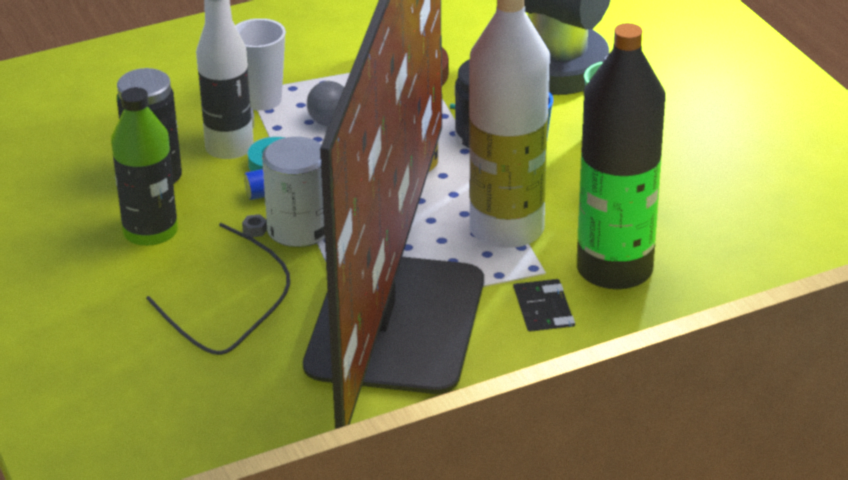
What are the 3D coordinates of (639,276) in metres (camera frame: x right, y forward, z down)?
(0.242, 2.206, 0.041)

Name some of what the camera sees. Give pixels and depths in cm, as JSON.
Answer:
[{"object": "monitor", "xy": [377, 221], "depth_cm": 195.7}, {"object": "cup", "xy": [264, 61], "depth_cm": 245.5}]

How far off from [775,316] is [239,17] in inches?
44.19

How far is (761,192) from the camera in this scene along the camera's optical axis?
2354mm

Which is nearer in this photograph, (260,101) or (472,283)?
(472,283)

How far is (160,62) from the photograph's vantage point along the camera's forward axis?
8.555ft

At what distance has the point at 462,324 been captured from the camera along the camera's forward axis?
7.030 ft

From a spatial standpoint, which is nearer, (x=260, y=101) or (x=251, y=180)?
(x=251, y=180)

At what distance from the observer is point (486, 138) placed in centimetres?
218.8

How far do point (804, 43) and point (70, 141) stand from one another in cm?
221.3

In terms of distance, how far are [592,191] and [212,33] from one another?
511 mm

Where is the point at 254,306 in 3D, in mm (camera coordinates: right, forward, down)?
(-189, 2192, 74)

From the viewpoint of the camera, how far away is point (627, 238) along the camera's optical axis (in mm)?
2166

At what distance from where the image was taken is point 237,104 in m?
2.383

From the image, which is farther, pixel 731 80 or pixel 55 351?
pixel 731 80

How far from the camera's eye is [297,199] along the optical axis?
2.229 m

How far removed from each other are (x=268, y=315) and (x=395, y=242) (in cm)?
19.0

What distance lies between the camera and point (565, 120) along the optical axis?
2484 mm
